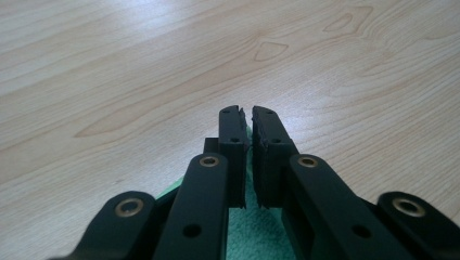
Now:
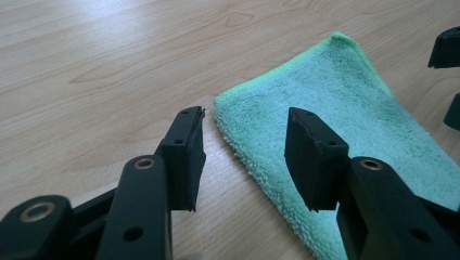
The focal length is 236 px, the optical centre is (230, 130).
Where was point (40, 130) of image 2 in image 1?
[40, 197]
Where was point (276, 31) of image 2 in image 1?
[313, 67]
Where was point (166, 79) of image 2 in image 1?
[180, 133]
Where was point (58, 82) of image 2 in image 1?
[62, 136]
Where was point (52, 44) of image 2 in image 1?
[61, 88]
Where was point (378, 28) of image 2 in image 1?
[444, 59]
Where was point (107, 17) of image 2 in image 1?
[121, 52]
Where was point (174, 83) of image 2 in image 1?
[188, 138]
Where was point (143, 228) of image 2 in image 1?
on the gripper
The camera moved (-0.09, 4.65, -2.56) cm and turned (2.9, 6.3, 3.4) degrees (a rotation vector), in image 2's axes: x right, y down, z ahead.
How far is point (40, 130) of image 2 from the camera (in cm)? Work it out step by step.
Match in image 1: (40, 197)
Lens distortion: small
With the camera's turn undone = (40, 197) rotated by (-2.9, -6.3, -3.4) degrees = (-6, 231)
Parallax in y = 231 - 130 = 101 px
Pixels from centre = 231 - 130 = 101 px
Depth = (focal length · move down - pixels from centre · move ahead) / parallax = (236 · 4.65 - 101 · (-2.56)) / 101 = (1097.4 - (-258.56)) / 101 = 1355.96 / 101 = 13.4 cm
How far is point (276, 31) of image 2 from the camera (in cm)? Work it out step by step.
Match in image 1: (313, 67)
Lens distortion: small
With the camera's turn undone = (313, 67) rotated by (-2.9, -6.3, -3.4) degrees = (281, 78)
Parallax in y = 78 - 31 = 47 px
Pixels from centre = 78 - 130 = -52 px
Depth = (focal length · move down - pixels from centre · move ahead) / parallax = (236 · 4.65 - (-52) · (-2.56)) / 47 = (1097.4 - 133.12) / 47 = 964.28 / 47 = 20.5 cm
